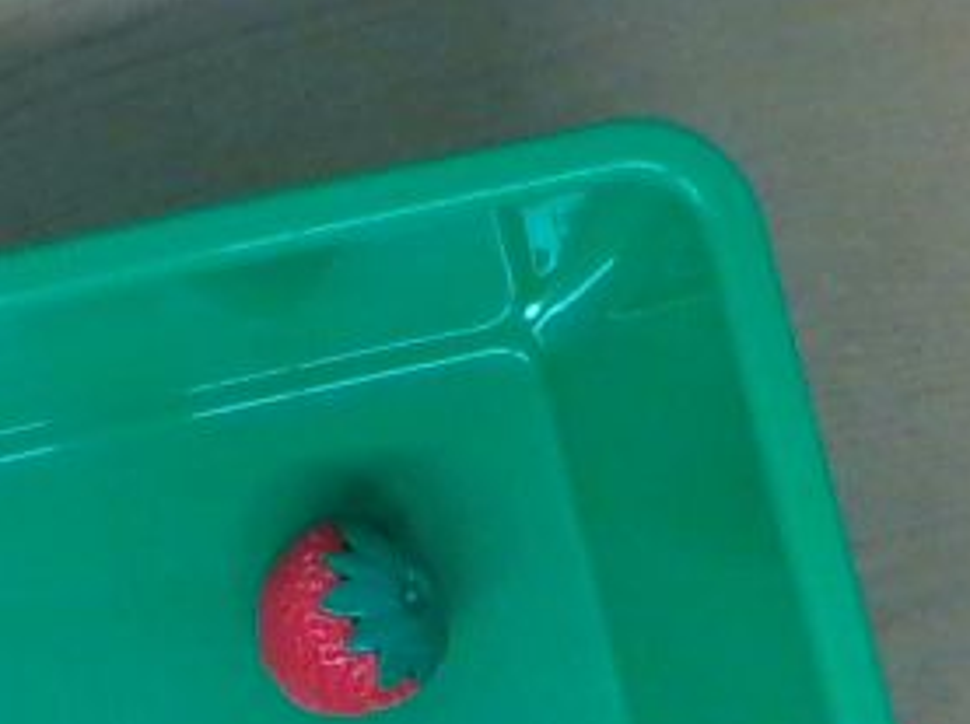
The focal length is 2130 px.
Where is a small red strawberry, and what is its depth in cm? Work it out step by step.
Location: (351, 617)
Opposite edges: (281, 555), (414, 688)
Size in the image = √((414 − 281)² + (688 − 555)²) = 188 px
Real size ≈ 4.3 cm
Depth = focal length × real size / size in the image = 2130 × 4.3 / 188 = 48.7 cm
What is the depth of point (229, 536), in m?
0.524
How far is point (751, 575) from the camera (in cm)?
42.5
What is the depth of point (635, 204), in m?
0.418
